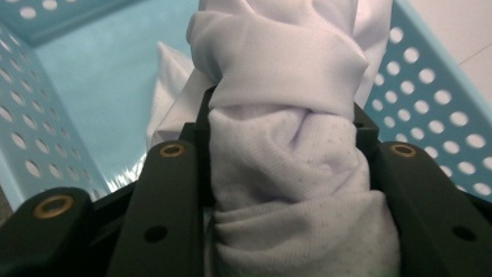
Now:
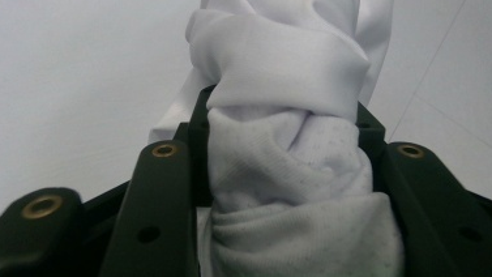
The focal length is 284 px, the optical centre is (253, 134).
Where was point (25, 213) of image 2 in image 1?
on the gripper
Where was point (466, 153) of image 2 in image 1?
out of view
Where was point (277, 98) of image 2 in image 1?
moved
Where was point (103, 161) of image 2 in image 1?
out of view
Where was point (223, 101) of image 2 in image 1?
moved
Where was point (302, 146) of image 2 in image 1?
moved
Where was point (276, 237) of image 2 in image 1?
moved
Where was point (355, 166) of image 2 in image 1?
moved
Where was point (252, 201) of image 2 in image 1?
moved
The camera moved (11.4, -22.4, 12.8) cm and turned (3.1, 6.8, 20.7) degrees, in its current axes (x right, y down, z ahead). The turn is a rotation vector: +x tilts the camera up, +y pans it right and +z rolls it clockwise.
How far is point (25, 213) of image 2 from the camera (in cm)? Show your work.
Same point in image 1: it moves with the camera, so can't triangulate
Depth by eye ≈ 5.7 cm
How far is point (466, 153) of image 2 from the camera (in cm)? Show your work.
Same point in image 1: out of view, so can't triangulate
Depth by eye ≈ 20.5 cm
